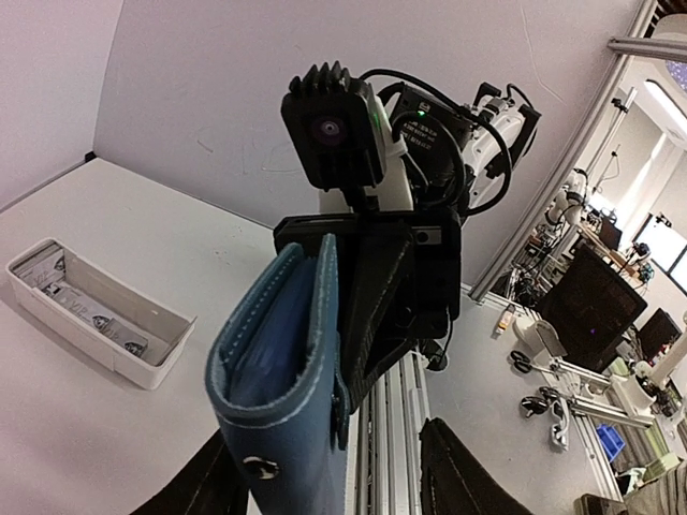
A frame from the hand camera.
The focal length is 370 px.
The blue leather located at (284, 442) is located 37 mm from the end effector's fingertips.
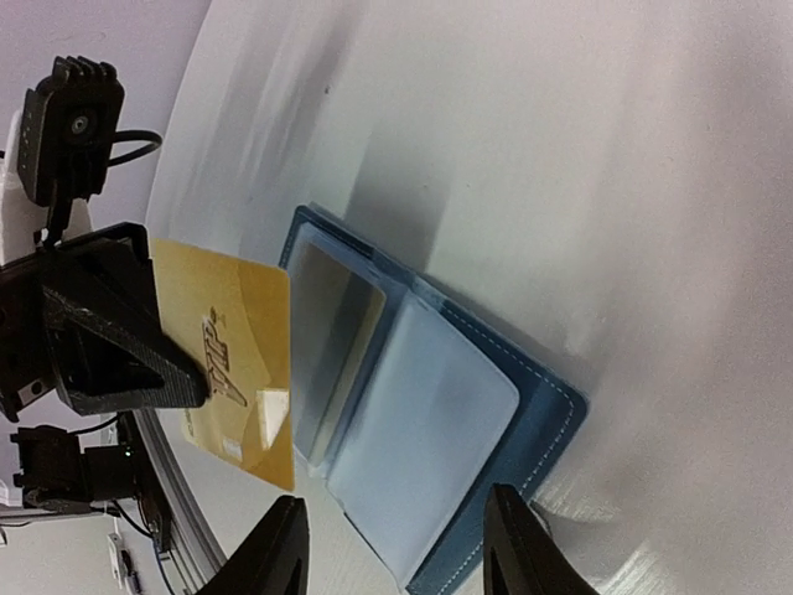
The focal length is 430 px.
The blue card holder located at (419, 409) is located 48 mm from the end effector's fingertips.
